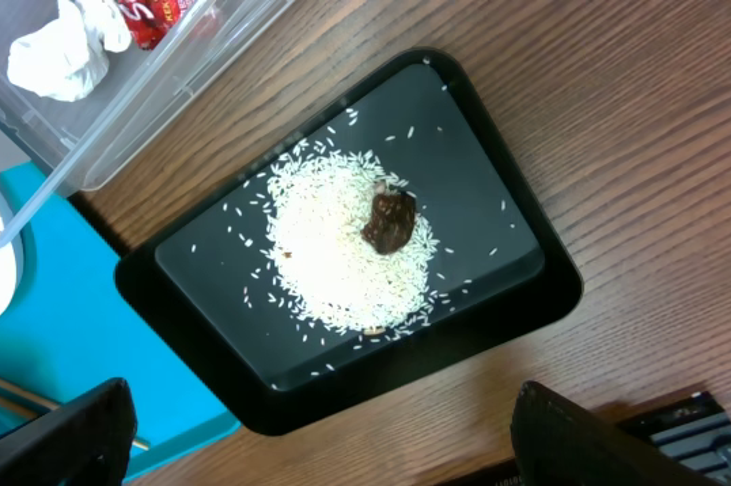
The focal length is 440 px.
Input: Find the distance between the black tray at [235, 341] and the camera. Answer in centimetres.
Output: Depth: 37.3 cm.
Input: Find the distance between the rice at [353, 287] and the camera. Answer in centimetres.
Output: Depth: 33.0 cm.
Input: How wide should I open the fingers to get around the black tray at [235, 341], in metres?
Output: Somewhere near 0.194 m.
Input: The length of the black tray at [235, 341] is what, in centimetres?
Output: Around 27.4 cm, longest side.
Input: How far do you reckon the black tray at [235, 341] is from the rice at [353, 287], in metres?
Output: About 0.117 m apart.
